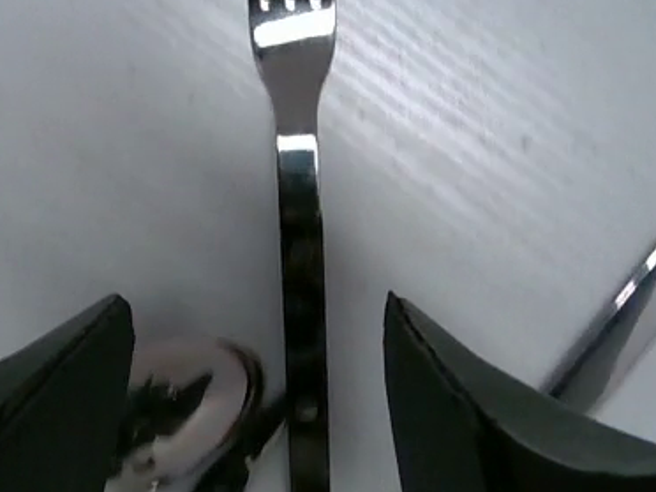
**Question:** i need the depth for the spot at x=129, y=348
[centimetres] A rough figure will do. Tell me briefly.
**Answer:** I'd say 14 centimetres.

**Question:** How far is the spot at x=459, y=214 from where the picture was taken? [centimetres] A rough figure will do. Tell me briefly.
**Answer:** About 20 centimetres from the camera.

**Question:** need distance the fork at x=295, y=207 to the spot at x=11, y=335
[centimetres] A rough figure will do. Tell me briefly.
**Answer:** 9 centimetres

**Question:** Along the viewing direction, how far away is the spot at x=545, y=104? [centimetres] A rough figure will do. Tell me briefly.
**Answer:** It's about 20 centimetres away.

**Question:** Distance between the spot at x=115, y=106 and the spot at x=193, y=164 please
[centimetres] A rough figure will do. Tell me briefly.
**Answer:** Just about 3 centimetres.

